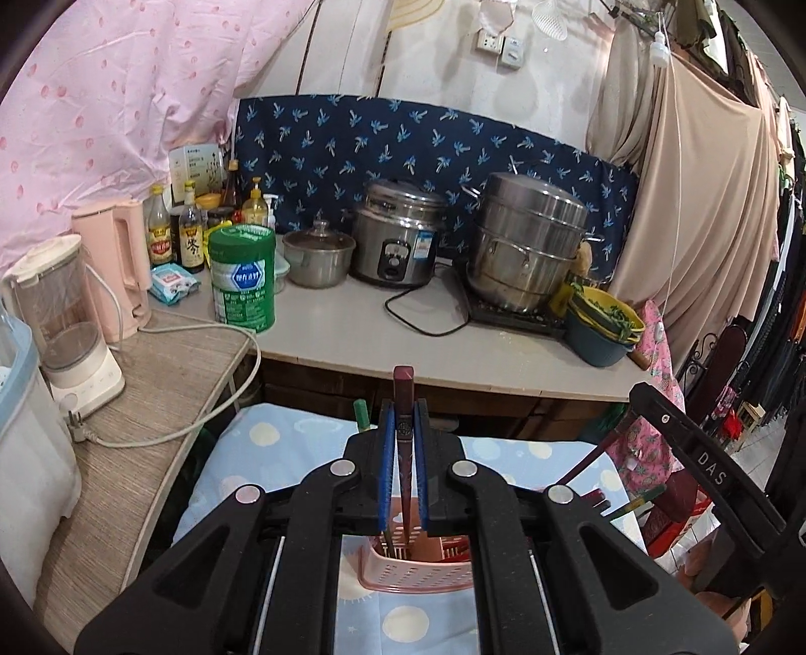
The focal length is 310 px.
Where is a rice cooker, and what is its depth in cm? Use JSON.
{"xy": [398, 223], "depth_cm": 72.3}
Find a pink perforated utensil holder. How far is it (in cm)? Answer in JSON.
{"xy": [379, 574], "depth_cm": 22.0}
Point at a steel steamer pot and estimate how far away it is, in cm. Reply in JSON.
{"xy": [530, 226], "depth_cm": 63.3}
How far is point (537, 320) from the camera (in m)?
0.759
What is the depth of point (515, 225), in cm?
65.0
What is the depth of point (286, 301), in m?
0.676
